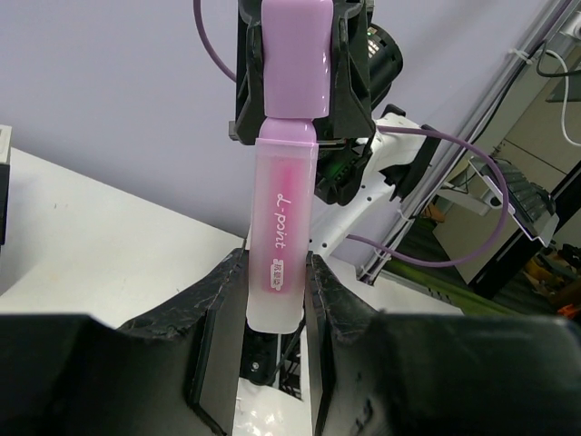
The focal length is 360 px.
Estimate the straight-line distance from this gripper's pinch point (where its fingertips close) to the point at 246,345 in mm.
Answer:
415

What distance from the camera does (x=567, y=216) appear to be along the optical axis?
278.8cm

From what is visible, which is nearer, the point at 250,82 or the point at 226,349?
the point at 226,349

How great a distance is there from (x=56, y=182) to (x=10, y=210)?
0.387 ft

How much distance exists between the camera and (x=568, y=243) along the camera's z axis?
3662mm

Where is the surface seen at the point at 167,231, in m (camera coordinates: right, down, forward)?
(-0.237, 0.019, 0.685)

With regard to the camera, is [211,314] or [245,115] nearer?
[211,314]

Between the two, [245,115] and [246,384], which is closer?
[245,115]

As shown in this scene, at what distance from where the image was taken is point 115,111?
692mm

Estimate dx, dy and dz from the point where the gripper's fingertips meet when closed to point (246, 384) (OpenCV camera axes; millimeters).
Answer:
(-54, 205, 332)

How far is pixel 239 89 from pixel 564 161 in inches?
132.02

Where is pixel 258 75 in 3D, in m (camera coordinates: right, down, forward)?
(-0.011, -0.051, 0.125)

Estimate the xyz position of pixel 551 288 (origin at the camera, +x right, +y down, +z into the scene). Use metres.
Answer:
(2.835, 0.728, 3.829)

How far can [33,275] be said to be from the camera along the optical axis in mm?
480

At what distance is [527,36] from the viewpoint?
599mm

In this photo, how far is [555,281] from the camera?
3.813m

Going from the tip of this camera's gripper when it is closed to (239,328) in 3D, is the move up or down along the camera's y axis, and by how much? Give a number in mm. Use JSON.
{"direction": "down", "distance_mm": 19}

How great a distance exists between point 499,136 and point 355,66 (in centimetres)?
377.6

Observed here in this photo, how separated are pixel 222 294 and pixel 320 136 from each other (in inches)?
4.81

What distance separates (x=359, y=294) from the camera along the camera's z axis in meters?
0.790

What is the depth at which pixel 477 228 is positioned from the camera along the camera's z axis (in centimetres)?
335.7

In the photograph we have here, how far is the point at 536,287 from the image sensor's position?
12.987 ft

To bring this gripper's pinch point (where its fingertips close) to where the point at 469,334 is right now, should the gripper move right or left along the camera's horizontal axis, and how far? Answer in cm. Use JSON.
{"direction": "right", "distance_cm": 2.3}

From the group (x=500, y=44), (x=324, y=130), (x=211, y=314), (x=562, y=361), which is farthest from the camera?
(x=500, y=44)

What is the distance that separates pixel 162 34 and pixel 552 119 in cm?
339.2

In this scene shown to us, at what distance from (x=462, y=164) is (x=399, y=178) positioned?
1.059ft

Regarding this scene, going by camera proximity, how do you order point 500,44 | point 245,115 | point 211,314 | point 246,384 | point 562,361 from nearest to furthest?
point 562,361, point 211,314, point 245,115, point 246,384, point 500,44
